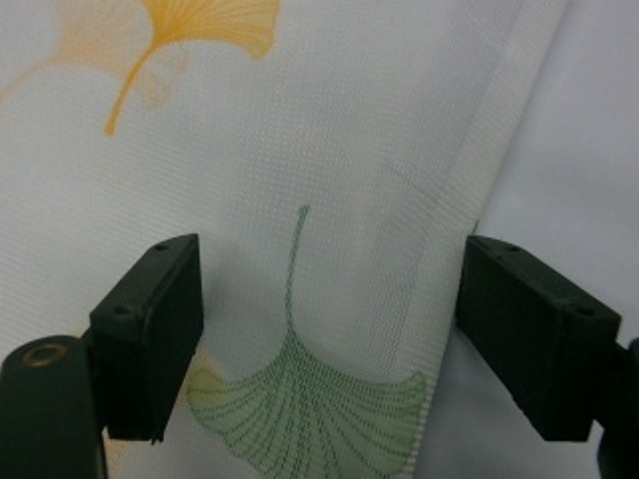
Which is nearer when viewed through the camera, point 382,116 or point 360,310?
point 360,310

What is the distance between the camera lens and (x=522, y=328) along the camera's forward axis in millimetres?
77

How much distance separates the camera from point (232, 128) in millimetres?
127

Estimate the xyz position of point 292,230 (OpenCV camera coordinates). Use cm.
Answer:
(-0.6, -0.2, 10.2)

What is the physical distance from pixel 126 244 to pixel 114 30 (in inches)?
2.84

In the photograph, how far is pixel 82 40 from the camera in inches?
5.17

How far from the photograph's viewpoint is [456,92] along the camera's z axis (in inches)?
5.06

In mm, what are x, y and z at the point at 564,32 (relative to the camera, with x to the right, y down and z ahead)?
(72, -61, 132)

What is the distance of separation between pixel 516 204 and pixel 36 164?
0.137 metres

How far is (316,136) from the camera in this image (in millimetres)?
127

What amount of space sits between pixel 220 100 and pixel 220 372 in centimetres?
7.8

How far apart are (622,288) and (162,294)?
0.116 metres

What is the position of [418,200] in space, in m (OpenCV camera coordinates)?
(0.023, -0.009, 0.101)

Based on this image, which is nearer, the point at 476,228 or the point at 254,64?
the point at 476,228

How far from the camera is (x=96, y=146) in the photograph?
12.2cm

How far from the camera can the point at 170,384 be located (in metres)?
0.074

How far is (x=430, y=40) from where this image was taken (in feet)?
0.431

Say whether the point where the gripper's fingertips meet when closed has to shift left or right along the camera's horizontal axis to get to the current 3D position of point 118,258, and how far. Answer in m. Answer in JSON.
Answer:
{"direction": "left", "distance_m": 0.053}

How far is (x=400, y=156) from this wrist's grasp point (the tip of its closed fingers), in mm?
39

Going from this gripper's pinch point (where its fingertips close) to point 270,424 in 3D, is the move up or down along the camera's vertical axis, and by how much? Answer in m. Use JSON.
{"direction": "down", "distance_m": 0.034}

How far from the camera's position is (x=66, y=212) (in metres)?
0.111

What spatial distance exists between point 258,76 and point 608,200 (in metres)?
0.105

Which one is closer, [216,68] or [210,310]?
[210,310]

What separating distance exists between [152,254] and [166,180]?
1.41 inches

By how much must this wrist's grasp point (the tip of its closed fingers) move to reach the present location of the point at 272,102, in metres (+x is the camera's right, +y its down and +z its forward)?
(-0.016, -0.047, 0.015)
